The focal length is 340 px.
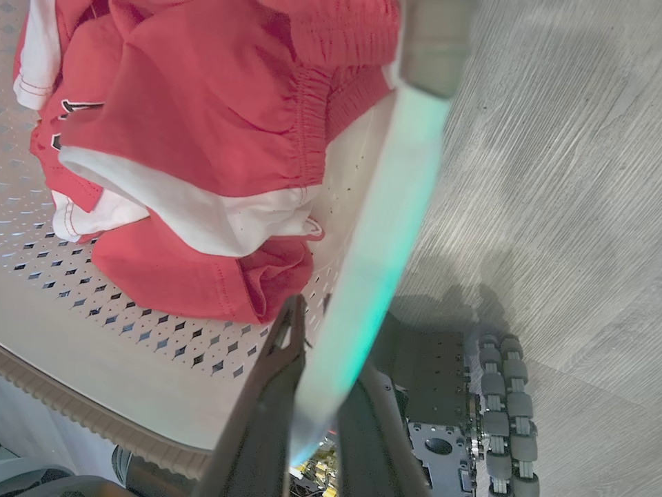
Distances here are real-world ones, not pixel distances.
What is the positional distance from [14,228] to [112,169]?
11.1 cm

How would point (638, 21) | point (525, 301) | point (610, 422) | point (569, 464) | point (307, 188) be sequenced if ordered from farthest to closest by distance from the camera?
point (569, 464) > point (610, 422) > point (525, 301) > point (638, 21) > point (307, 188)

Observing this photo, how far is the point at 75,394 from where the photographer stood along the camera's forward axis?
0.476 ft

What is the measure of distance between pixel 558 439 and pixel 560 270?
26.6 centimetres

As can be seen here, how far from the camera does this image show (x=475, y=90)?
1.002 feet

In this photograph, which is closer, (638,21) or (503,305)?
(638,21)

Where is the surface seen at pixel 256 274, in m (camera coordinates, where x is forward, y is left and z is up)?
(0.175, 0.040, -0.014)

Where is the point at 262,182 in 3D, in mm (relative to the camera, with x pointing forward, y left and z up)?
(161, 33, 32)

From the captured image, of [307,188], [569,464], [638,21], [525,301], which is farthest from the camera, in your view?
[569,464]

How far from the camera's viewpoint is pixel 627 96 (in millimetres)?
279

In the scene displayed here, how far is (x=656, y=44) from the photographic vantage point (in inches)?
10.21

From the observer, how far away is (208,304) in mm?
169

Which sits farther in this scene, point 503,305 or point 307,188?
point 503,305

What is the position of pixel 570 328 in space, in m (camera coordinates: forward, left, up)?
(0.386, -0.264, -0.089)

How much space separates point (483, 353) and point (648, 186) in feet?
0.675

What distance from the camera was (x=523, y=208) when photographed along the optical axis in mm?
342

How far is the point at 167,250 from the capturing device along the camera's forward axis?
0.164m

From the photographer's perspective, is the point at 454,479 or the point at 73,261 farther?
the point at 454,479

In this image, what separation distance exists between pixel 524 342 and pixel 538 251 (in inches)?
4.73

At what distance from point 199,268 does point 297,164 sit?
0.231ft

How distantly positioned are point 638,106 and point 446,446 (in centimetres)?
33.2

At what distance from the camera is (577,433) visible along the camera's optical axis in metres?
0.452

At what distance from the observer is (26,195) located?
197mm
